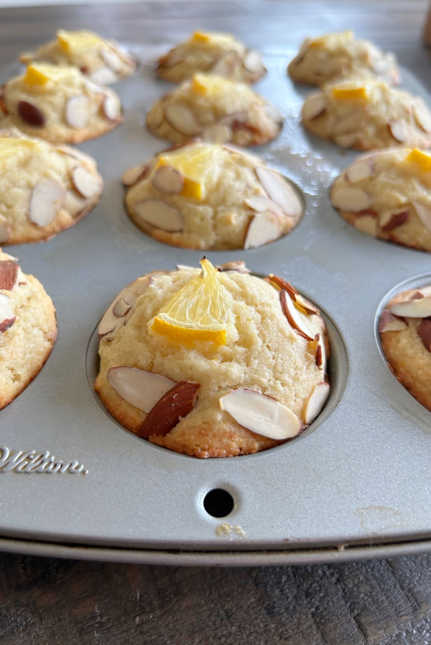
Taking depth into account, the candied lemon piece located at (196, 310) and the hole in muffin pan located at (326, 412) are 44 millimeters apart.
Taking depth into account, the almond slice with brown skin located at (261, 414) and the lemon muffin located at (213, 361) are 19 millimeters apart.
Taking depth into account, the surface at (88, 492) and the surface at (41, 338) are 52 millimeters apart.
